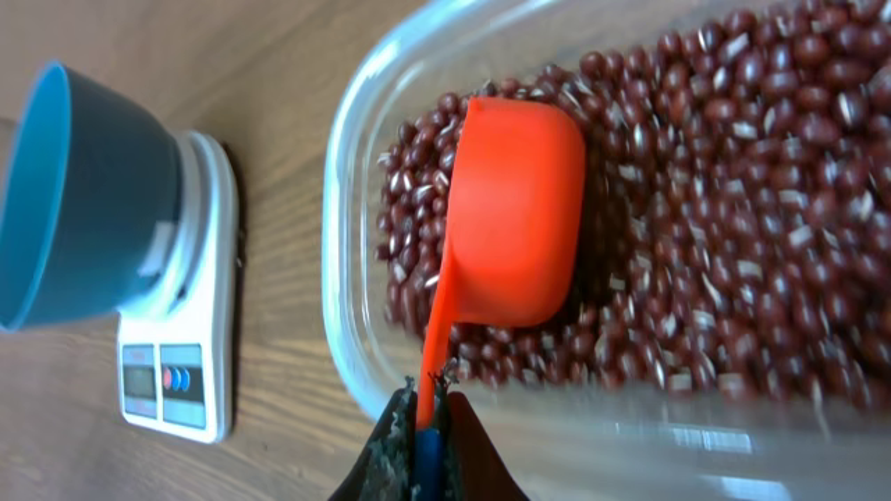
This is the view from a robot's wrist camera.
Q: What would it take, sideways and vertically, for the arm to point at the orange scoop?
A: You point straight at the orange scoop after moving 17 mm right and 44 mm up.
Q: Please estimate how far the orange scoop lies ahead of the gripper tips along its pointing axis.
A: The approach-axis offset between the TCP and the orange scoop is 27 mm.
Q: How far sideways must you move the gripper to be aligned with the white scale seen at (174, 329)?
A: The lateral move that lines the hand up with the white scale is 185 mm left.
Q: From the fingertips, how far forward (along the gripper axis) is the white scale?
A: Along where the gripper points, the separation between its tips and the white scale is 185 mm.
